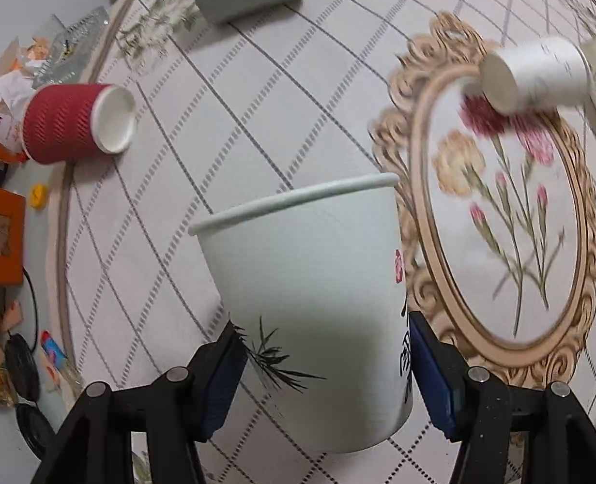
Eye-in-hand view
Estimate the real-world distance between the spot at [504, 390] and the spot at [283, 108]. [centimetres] Approximately 23.0cm
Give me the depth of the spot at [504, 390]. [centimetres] Approximately 5.8cm
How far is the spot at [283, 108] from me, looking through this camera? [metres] Approximately 0.222m
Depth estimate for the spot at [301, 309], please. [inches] Approximately 3.0in
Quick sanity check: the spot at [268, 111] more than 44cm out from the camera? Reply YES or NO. NO
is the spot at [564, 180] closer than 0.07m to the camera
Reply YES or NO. NO
